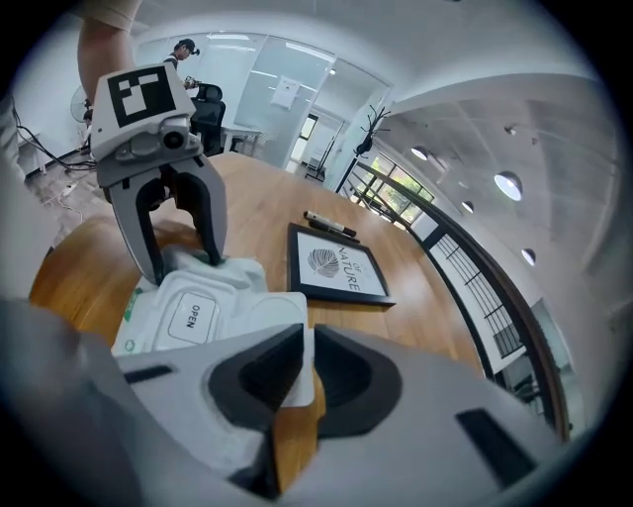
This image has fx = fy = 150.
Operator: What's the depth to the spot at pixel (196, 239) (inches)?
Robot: Roughly 7.0 inches
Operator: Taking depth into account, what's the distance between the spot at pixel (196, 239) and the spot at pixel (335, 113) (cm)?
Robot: Roughly 469.9 centimetres
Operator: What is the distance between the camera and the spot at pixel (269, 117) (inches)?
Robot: Roughly 70.2 inches
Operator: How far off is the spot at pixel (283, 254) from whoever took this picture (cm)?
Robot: Roughly 23.0 centimetres
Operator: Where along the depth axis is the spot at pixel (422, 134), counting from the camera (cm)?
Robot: Roughly 280.9 centimetres
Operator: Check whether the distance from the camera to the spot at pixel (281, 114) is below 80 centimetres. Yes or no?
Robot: No
